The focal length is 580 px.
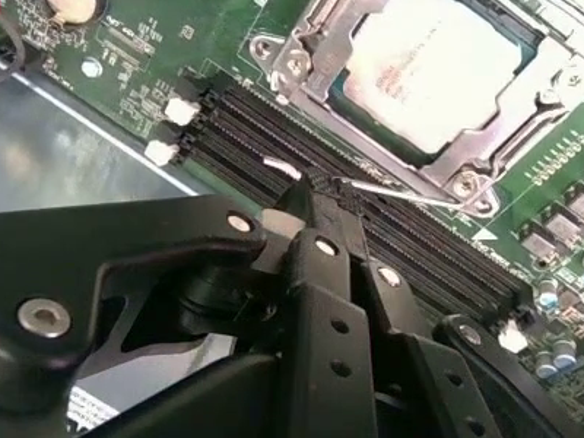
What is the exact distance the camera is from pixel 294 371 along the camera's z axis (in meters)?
0.078

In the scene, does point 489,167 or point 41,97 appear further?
point 41,97

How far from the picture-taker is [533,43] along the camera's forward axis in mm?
168

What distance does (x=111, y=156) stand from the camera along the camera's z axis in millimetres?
222

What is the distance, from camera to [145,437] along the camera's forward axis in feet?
0.211

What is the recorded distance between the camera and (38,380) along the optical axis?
0.213 feet

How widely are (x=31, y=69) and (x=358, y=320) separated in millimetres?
183

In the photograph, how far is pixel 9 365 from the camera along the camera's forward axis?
0.207ft

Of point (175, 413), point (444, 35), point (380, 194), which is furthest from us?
point (380, 194)

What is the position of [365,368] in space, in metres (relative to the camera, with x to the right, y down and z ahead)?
(0.011, 0.022, 0.084)

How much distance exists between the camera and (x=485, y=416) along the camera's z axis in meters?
0.087

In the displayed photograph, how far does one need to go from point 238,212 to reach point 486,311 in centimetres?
14.5

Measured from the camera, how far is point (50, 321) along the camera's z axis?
68mm

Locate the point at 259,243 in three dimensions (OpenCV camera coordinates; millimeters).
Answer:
(-6, 5, 110)

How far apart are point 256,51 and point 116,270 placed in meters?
0.130

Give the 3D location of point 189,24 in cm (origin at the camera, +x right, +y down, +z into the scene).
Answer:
(-3.5, -6.6, 19.9)

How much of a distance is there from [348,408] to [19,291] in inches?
1.72

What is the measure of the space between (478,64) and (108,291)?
5.20 inches

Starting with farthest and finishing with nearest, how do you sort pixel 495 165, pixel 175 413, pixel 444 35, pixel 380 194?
pixel 380 194 > pixel 495 165 > pixel 444 35 > pixel 175 413

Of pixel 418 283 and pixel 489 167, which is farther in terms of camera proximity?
pixel 418 283

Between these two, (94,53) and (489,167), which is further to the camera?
(94,53)

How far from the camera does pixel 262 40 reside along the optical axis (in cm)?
19.4

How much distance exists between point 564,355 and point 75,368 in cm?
20.6
